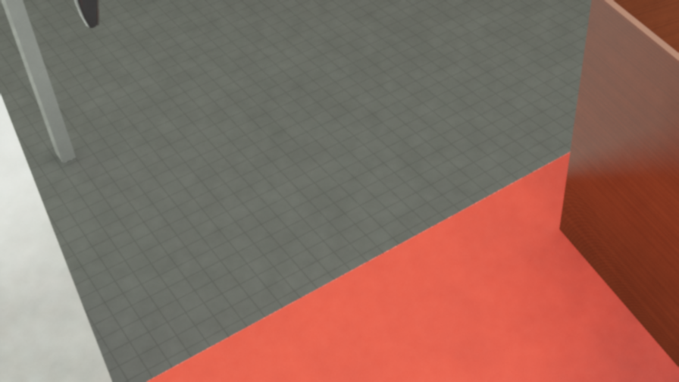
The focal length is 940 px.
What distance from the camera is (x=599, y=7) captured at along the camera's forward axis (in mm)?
605

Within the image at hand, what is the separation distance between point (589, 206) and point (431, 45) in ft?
5.917

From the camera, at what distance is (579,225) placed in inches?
28.48

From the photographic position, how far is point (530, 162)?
2.110 m

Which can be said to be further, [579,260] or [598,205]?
[579,260]

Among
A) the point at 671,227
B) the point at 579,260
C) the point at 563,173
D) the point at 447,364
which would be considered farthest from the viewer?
the point at 563,173

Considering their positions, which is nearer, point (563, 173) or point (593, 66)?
point (593, 66)

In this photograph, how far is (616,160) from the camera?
64.4cm

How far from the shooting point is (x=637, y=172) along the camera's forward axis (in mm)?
625

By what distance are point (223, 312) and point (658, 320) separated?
1.282 m

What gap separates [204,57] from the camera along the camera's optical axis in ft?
8.148

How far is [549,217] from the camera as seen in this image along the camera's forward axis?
2.518 feet

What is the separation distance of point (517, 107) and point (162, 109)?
869mm

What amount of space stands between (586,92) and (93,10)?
0.337 metres

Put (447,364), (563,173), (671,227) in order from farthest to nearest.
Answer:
1. (563,173)
2. (447,364)
3. (671,227)

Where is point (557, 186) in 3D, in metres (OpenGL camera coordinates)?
(0.184, 0.004, -0.793)

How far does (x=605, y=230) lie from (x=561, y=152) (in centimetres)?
147.6

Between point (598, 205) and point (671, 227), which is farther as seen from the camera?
point (598, 205)

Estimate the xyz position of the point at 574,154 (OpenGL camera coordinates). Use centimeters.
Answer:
(17.4, 2.7, -69.5)

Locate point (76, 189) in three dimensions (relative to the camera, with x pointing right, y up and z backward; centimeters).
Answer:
(-59.8, 0.4, -214.0)

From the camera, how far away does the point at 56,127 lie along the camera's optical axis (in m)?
2.137

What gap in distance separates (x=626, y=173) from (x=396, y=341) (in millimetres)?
201

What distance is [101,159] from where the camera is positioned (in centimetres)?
220.9
